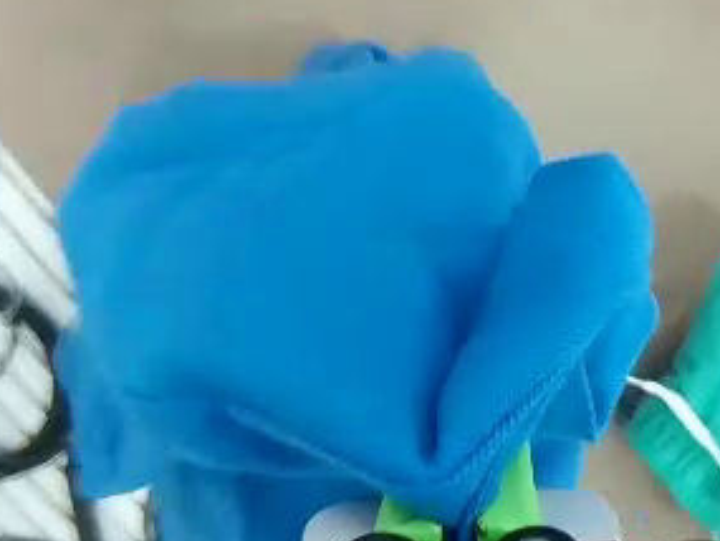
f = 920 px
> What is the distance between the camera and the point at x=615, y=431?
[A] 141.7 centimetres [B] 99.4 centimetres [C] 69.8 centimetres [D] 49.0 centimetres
C
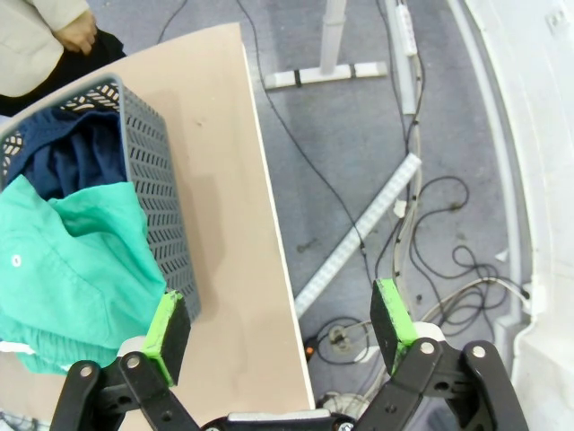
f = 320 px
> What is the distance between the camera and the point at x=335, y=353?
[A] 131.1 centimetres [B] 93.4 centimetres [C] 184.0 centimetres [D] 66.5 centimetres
A
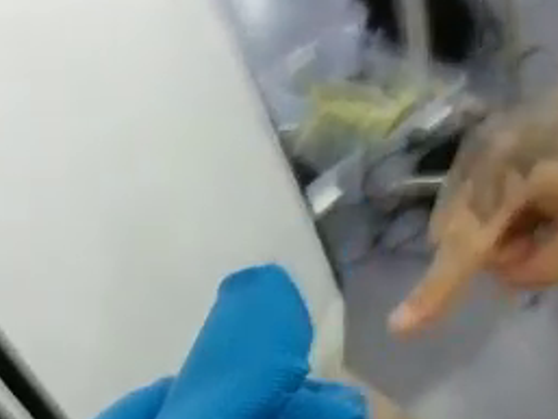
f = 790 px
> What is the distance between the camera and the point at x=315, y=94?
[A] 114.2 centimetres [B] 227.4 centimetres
B
